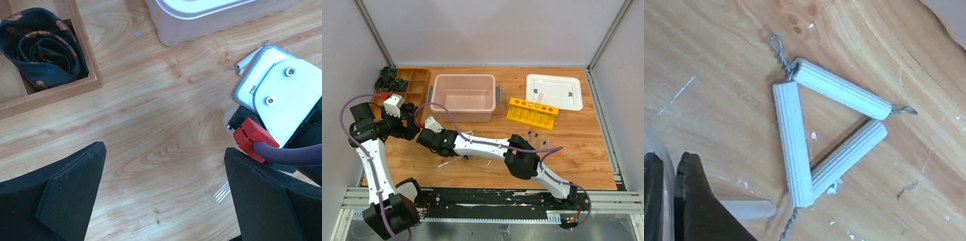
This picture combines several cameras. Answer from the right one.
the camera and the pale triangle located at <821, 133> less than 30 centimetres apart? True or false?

True

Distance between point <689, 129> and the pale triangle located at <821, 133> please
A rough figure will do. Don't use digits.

Seven centimetres

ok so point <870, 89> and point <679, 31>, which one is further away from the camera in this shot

Point <870, 89>

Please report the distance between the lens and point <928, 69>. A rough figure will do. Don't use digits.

Twenty-six centimetres

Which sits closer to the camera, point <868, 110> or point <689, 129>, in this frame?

Point <689, 129>

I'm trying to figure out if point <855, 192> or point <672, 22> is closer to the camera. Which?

Point <672, 22>

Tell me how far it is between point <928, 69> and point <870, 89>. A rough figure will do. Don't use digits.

Four centimetres

